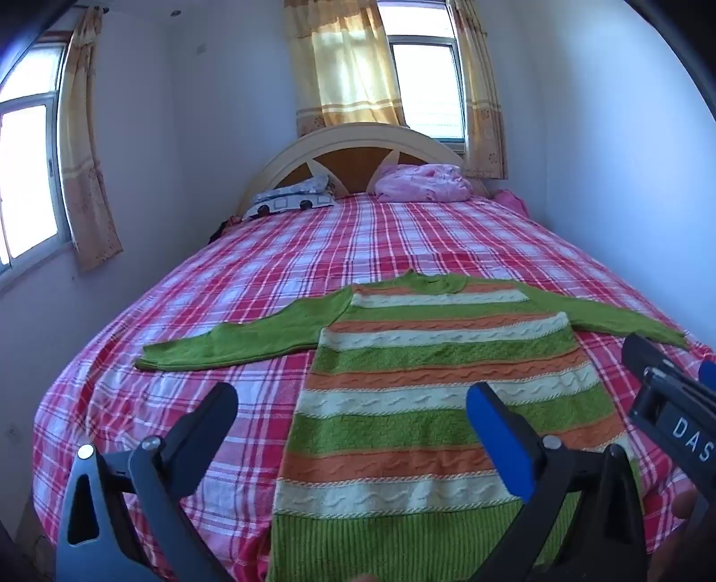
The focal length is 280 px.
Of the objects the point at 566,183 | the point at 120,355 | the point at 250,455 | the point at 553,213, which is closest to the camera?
the point at 250,455

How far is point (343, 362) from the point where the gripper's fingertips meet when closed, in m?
0.247

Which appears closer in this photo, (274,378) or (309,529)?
(309,529)

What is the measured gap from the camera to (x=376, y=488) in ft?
0.689

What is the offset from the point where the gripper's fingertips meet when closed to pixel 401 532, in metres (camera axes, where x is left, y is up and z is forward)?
(-0.045, -0.157, 0.041)

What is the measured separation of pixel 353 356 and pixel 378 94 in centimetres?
192.1

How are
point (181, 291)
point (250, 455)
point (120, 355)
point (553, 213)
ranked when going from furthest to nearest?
point (553, 213) > point (181, 291) > point (120, 355) > point (250, 455)

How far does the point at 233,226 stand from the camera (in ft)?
5.960

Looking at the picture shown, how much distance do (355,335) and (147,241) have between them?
5.633 ft

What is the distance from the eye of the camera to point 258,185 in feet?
5.990

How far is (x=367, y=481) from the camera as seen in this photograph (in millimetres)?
218

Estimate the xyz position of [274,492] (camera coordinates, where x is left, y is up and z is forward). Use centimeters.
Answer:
(7.5, -18.5, 22.1)

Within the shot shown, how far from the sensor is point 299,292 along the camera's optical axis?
593 millimetres

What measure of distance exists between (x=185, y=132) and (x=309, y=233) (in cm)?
174.5

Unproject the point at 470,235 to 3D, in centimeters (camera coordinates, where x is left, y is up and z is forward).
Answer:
(-40.0, 23.5, 81.9)

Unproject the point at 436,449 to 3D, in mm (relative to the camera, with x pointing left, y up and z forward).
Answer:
(-86, -141, 235)

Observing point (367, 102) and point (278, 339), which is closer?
point (278, 339)

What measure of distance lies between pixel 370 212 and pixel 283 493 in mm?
1212

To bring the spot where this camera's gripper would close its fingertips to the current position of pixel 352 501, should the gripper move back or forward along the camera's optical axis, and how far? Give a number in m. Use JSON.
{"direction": "forward", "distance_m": 0.073}

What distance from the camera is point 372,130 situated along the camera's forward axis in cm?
158.0

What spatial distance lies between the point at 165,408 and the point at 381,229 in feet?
2.826

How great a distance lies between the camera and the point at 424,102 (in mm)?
1566

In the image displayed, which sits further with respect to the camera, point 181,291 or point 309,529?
point 181,291

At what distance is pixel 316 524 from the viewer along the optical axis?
0.613 feet

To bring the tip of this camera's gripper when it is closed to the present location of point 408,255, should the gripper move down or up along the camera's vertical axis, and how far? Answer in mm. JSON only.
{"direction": "up", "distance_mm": 163}

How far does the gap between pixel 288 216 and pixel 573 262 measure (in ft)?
4.418

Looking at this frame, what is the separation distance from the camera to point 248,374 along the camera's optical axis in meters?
0.380
